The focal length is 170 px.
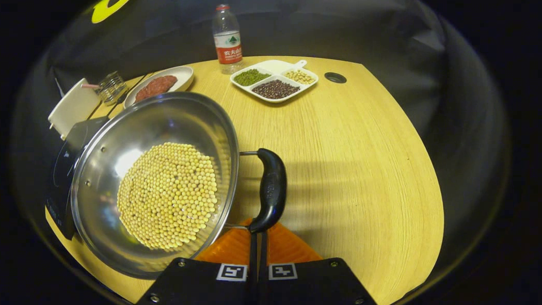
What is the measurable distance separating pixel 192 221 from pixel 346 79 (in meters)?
0.43

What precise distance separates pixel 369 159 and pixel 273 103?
189mm

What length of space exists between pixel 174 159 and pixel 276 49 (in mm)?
448

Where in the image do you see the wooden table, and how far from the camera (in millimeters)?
(365, 168), 199 millimeters

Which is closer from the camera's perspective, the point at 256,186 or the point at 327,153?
the point at 256,186

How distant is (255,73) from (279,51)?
0.18 m

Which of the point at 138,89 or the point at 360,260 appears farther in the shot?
the point at 138,89

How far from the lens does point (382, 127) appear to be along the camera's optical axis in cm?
24.2

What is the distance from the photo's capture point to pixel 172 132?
21.7 centimetres

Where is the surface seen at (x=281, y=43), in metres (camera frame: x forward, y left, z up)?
(0.389, -0.039, 0.367)

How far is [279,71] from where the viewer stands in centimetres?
32.6

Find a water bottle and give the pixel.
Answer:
(227, 39)

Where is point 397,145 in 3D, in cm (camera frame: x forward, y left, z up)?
(21.9, -21.4, 1.3)

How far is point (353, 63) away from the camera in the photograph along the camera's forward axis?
40.1cm

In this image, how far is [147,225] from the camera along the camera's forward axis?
146 millimetres

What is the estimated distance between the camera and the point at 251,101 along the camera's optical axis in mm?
288

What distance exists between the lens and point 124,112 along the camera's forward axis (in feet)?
0.59

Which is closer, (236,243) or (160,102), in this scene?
(236,243)

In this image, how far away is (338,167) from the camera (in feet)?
0.67

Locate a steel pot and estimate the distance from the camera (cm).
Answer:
(154, 184), 18.1 cm

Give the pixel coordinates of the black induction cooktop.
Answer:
(62,161)
